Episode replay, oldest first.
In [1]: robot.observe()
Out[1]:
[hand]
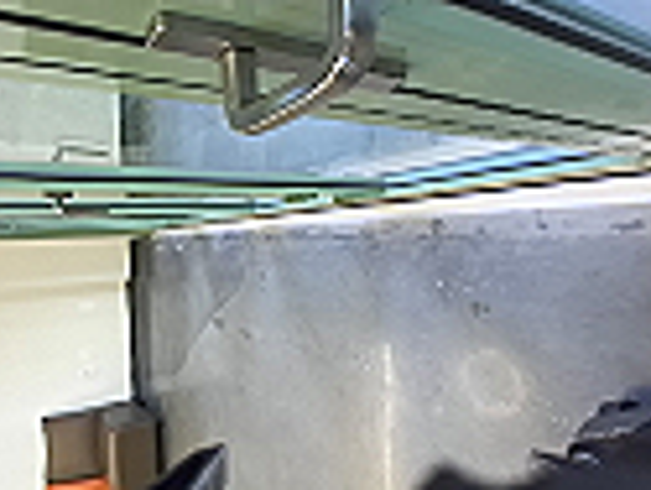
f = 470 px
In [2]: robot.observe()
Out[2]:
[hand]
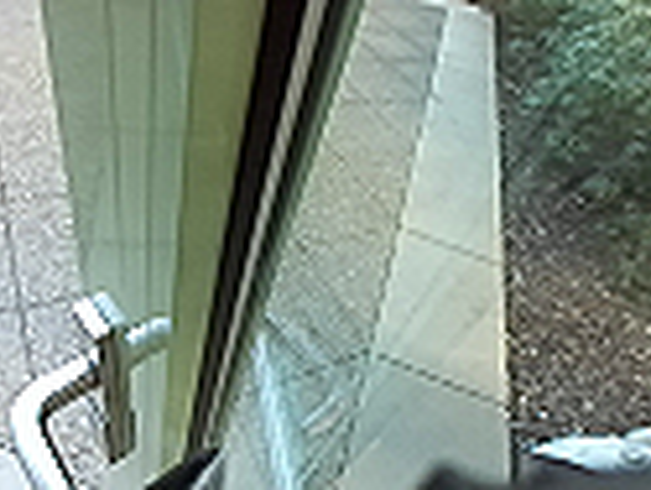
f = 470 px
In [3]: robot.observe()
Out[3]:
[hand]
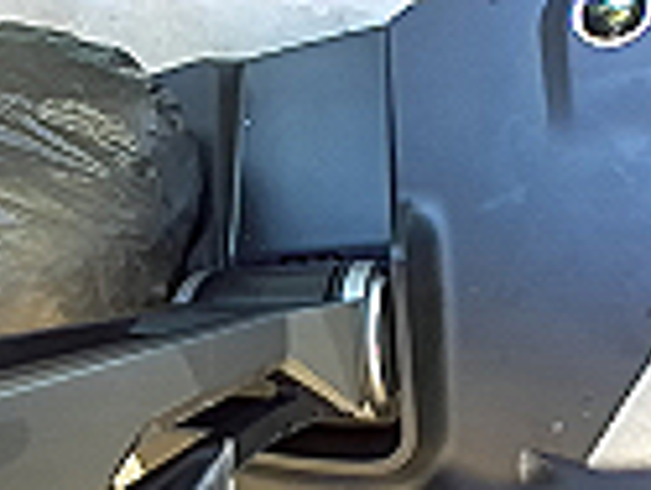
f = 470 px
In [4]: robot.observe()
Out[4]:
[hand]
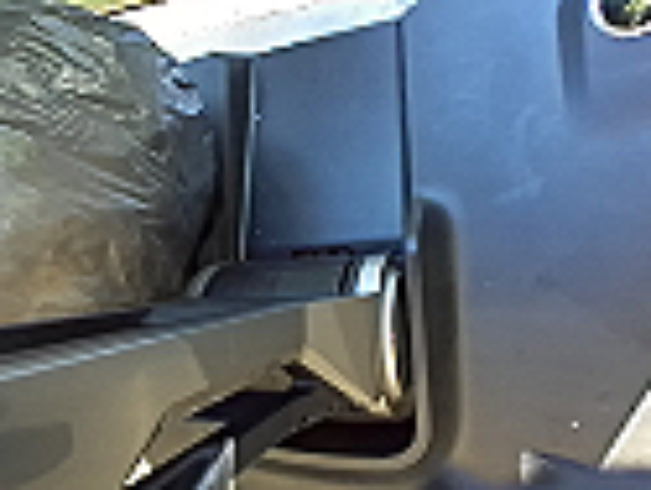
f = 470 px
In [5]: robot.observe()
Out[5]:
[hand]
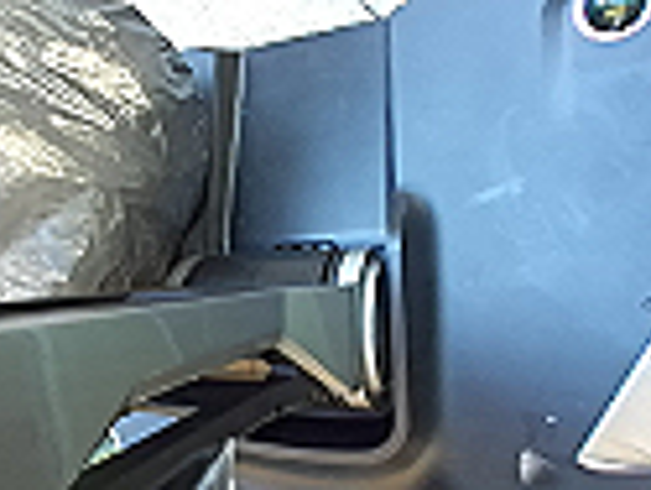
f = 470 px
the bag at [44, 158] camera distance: 0.282 m
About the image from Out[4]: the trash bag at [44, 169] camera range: 0.293 m
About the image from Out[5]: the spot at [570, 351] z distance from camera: 0.357 m
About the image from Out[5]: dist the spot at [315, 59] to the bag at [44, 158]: 0.310 m
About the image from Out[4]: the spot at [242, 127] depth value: 0.525 m
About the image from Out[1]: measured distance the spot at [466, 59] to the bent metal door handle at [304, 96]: 0.201 m
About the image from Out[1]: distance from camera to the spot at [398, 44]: 0.340 m
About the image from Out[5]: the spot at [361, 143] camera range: 0.472 m
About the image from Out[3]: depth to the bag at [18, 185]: 0.286 m
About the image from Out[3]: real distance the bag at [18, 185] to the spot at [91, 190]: 0.043 m
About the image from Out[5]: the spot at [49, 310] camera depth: 0.154 m
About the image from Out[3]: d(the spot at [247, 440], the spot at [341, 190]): 0.297 m
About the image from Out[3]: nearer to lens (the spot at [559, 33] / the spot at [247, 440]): the spot at [247, 440]
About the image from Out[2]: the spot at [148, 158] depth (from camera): 0.265 m
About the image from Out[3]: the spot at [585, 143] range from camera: 0.375 m
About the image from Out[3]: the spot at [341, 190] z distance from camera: 0.485 m
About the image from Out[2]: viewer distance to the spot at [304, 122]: 0.235 m
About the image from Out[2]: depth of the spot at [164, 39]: 0.198 m
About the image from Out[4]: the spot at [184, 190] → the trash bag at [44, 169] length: 0.119 m
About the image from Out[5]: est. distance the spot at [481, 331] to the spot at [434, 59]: 0.239 m
